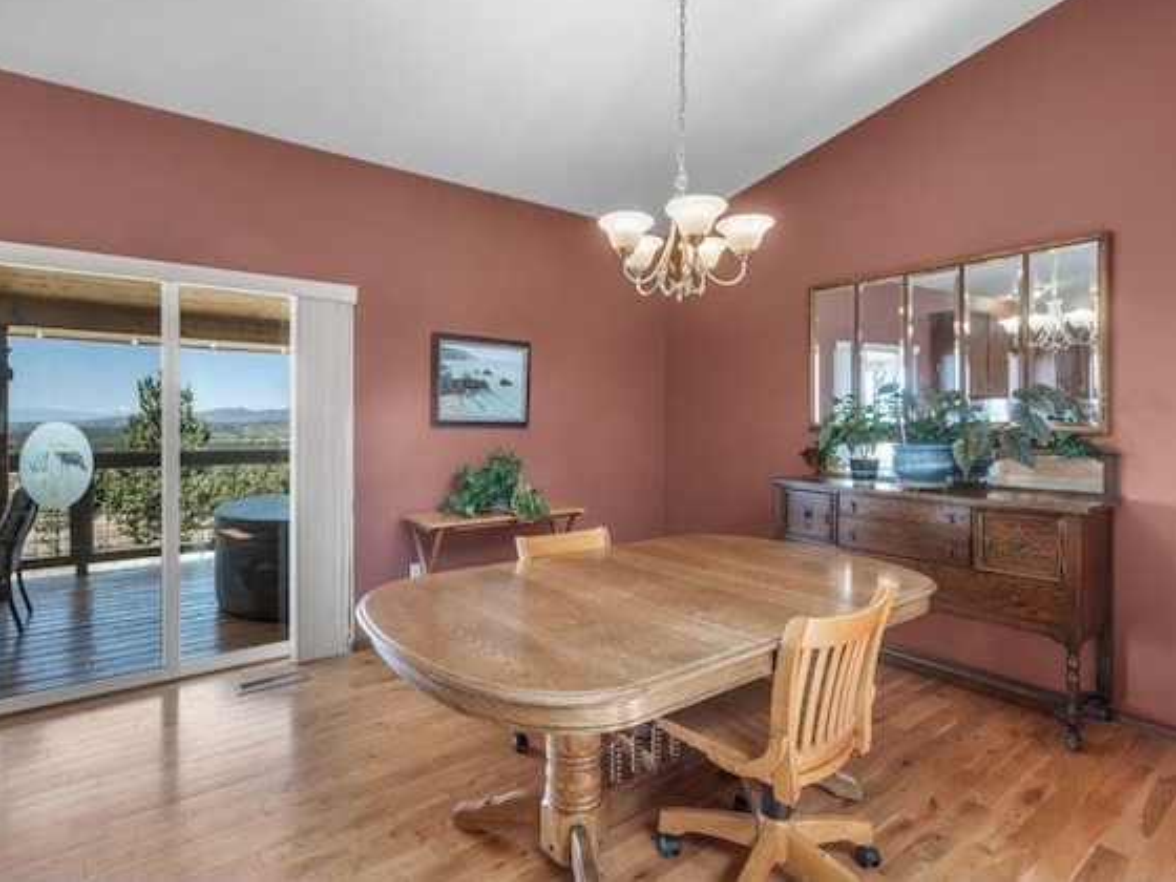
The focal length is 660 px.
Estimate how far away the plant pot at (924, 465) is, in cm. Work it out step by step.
Edges: (893, 465), (954, 465)
Actual size ≈ 29.6 cm
Size in pixels = 954 − 893 = 61 px
Distance from the camera = focal length × actual size / size in pixels = 660 × 29.6 / 61 = 320.3 cm
